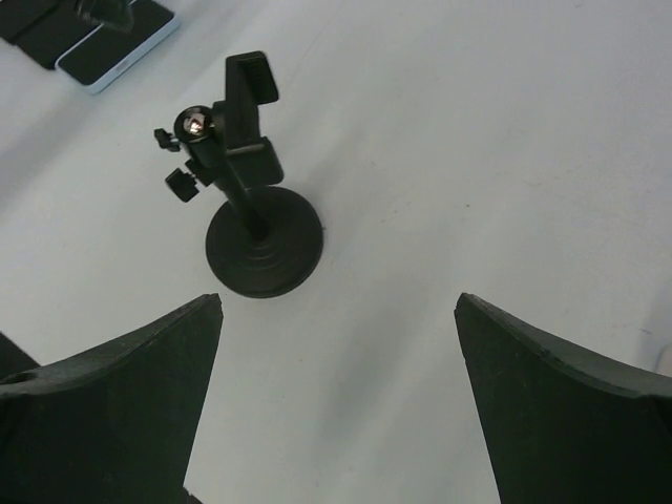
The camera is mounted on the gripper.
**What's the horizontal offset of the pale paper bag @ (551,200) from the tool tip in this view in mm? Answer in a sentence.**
I don't see a pale paper bag.

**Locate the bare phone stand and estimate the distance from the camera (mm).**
(256,227), 363 mm

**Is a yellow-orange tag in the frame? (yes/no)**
no

